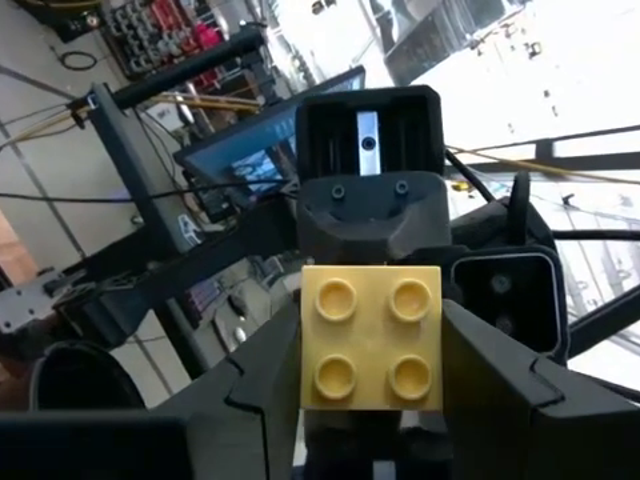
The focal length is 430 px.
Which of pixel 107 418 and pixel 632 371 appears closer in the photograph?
pixel 107 418

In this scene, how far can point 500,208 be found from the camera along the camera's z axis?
0.257 meters

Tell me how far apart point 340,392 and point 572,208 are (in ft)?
9.849

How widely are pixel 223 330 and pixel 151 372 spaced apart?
63.93 inches

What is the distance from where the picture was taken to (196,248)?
558 millimetres

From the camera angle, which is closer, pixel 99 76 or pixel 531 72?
pixel 531 72

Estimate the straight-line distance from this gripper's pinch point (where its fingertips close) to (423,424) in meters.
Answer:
0.062

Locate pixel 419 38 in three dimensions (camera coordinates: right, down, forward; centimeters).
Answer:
(74.1, -150.6, 320.3)

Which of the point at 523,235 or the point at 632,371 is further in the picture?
the point at 632,371

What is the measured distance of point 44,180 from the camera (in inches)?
103.60

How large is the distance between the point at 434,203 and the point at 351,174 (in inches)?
1.80

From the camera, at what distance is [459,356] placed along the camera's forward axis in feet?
0.271

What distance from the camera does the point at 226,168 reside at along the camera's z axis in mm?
1029

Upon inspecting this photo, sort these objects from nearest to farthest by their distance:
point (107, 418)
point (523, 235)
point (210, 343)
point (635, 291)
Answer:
point (107, 418), point (523, 235), point (635, 291), point (210, 343)

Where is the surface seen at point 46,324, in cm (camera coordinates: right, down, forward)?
(-35.1, 10.9, 55.5)

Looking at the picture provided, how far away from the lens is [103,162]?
3567 mm

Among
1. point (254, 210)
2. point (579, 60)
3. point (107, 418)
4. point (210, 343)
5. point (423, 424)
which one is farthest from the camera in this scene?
point (579, 60)

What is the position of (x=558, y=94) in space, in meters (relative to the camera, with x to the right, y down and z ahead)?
(1.253, -0.769, 2.237)

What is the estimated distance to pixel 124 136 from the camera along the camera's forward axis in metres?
1.005

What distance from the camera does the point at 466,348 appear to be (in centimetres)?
8.0

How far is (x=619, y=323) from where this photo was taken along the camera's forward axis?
2.005 feet

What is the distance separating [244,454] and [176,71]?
3.772ft

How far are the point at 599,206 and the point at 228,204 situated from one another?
84.87 inches

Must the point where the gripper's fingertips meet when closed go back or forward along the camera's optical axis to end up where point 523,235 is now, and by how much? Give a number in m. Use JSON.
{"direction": "forward", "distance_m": 0.129}

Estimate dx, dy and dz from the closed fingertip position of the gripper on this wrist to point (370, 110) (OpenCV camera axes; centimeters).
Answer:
(0.9, -7.6, 7.8)

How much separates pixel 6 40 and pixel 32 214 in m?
1.617

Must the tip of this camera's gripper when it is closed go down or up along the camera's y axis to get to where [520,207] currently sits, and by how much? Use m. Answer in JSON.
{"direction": "up", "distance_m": 0.039}
